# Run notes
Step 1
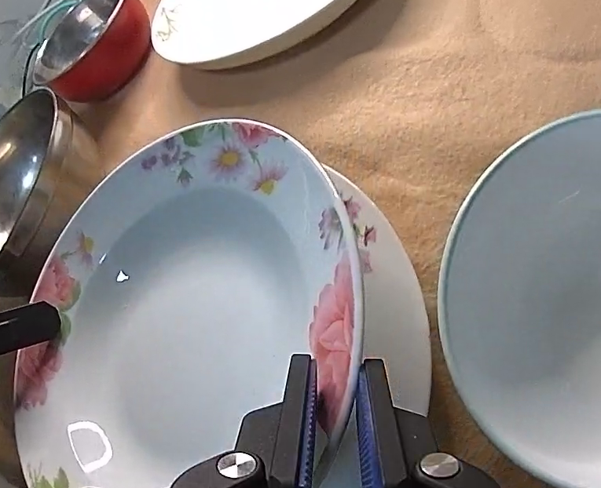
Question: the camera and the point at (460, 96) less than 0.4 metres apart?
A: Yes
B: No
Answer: A: Yes

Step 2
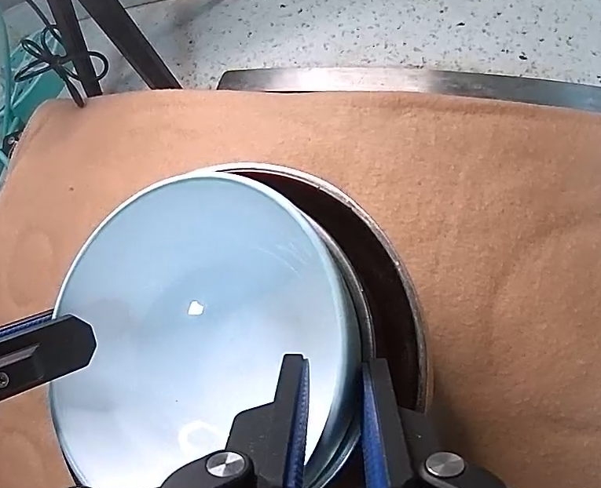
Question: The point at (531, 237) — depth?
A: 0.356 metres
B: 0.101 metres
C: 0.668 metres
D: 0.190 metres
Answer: D: 0.190 metres

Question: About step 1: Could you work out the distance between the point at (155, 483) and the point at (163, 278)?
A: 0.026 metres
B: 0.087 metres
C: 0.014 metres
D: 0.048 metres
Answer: B: 0.087 metres

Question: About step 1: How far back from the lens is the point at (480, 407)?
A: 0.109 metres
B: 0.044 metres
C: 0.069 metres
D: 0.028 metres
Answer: A: 0.109 metres

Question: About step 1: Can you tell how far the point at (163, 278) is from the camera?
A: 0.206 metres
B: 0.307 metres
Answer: A: 0.206 metres

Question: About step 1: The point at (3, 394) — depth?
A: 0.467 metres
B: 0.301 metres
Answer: B: 0.301 metres

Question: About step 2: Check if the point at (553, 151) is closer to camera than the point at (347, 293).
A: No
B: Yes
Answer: A: No

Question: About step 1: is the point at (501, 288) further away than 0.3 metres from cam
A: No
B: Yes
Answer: A: No

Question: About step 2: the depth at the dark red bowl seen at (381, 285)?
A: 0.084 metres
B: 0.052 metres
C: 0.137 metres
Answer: C: 0.137 metres

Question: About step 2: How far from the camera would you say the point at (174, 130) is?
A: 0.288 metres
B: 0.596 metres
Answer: A: 0.288 metres

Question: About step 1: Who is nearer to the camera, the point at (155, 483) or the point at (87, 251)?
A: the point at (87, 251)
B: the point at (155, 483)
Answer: B: the point at (155, 483)

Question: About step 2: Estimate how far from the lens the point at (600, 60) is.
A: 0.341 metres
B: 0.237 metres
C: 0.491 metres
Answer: B: 0.237 metres

